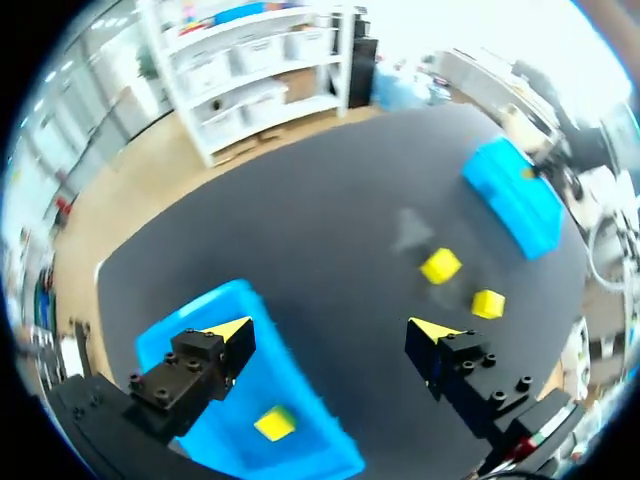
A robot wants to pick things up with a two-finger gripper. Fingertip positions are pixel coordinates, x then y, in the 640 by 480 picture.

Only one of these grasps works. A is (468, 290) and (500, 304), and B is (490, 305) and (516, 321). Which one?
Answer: A

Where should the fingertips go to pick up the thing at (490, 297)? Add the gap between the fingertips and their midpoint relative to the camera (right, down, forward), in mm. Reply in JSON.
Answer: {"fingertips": [[480, 324], [483, 288]], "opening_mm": 52, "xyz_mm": [214, 86, 230]}

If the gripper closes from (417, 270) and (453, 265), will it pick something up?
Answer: Yes

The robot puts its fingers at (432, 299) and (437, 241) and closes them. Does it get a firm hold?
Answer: Yes

